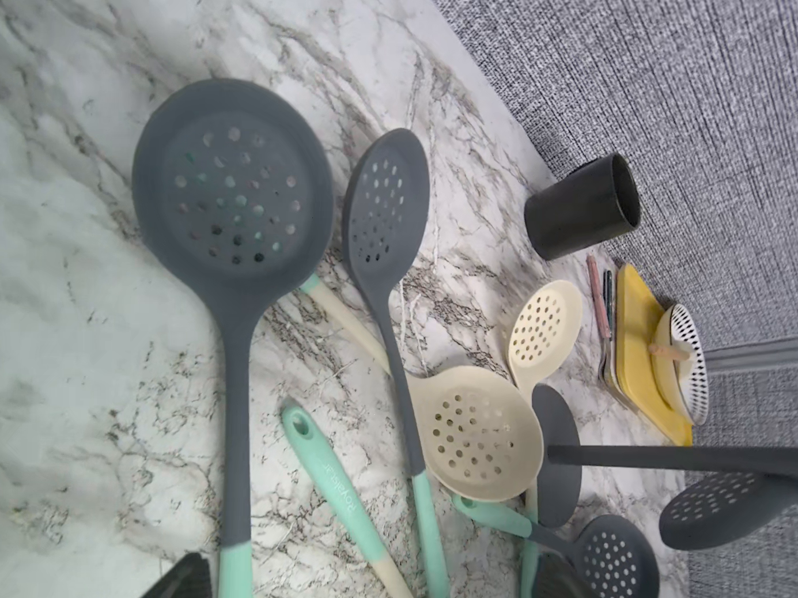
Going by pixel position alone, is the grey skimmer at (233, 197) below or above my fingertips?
above
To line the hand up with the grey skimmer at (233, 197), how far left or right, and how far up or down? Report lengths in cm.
left by 7.1, up by 6.3
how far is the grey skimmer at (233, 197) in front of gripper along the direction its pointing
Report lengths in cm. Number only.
16.1
